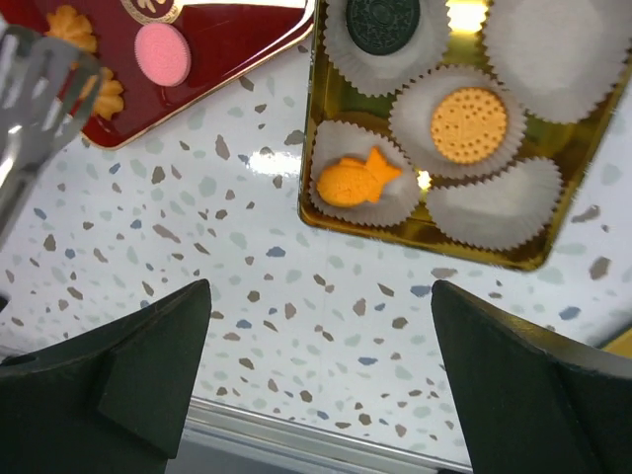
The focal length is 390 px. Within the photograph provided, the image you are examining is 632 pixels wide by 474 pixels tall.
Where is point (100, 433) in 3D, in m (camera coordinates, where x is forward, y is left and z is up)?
(0.076, 0.044, -0.038)

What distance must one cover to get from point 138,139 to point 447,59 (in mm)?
263

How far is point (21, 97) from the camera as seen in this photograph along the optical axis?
0.204 metres

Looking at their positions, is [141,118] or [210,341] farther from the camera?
[210,341]

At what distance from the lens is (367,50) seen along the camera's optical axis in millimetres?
249

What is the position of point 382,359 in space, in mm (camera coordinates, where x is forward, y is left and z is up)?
(390, -59, -118)

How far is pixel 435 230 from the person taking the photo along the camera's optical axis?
28.4 centimetres

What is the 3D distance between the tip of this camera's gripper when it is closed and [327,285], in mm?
216

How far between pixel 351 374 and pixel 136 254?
258mm

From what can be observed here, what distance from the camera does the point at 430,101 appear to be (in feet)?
0.839

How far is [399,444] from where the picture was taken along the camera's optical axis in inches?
17.38

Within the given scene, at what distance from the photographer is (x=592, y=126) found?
0.733ft

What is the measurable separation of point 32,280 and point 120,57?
1.043 ft

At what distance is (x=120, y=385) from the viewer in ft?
0.274

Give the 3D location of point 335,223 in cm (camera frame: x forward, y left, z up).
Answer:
(28.6, -0.8, 1.4)

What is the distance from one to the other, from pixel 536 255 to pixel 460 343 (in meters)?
0.174

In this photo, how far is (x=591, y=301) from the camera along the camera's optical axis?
30.9cm

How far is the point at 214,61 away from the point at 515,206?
245 millimetres

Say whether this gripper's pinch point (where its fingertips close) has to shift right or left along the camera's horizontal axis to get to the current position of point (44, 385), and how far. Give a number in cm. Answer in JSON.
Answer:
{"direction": "left", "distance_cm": 4.3}

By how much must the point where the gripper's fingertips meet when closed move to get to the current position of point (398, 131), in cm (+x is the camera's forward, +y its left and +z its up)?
(11.1, -5.1, 9.2)

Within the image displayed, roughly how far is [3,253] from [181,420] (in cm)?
48.0

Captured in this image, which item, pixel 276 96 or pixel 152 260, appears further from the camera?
pixel 152 260

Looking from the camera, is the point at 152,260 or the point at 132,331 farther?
the point at 152,260

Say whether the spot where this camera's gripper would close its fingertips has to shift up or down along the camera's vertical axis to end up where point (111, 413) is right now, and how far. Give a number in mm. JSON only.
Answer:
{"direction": "down", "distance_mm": 18}

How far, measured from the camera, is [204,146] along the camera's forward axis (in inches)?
12.95

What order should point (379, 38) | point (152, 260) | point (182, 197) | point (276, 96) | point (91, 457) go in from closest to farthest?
point (91, 457)
point (379, 38)
point (276, 96)
point (182, 197)
point (152, 260)

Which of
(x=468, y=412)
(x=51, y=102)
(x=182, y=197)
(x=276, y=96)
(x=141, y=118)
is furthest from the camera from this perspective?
(x=182, y=197)
